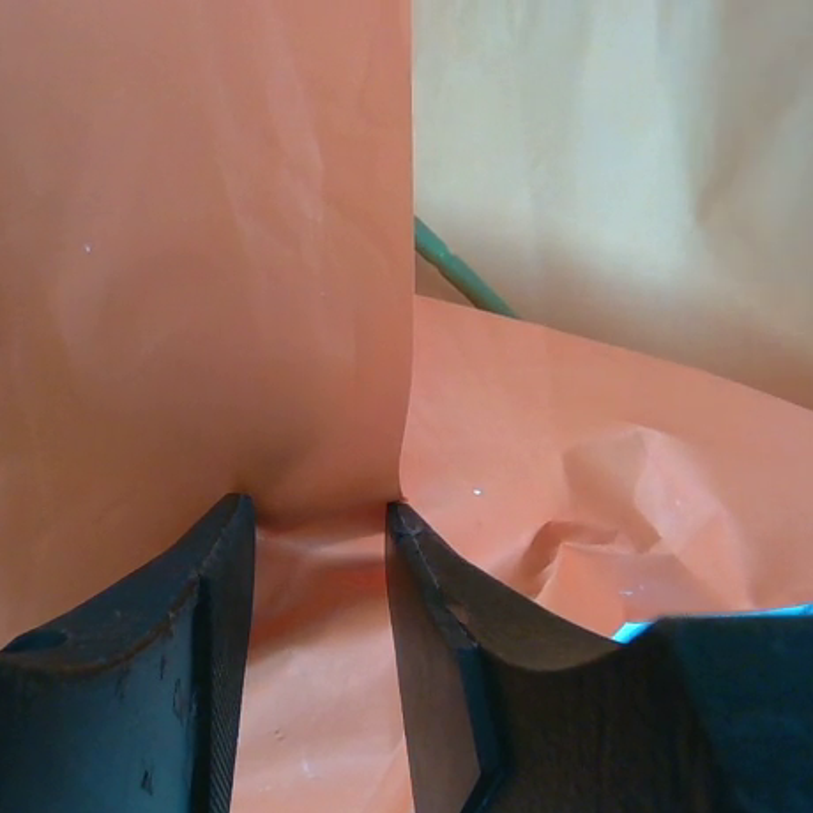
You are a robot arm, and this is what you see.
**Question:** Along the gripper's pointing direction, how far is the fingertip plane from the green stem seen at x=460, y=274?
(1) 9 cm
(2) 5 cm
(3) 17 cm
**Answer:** 2

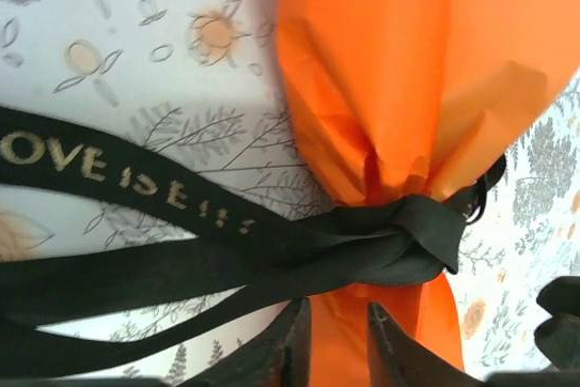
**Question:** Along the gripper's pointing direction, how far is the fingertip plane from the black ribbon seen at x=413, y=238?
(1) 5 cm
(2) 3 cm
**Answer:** 2

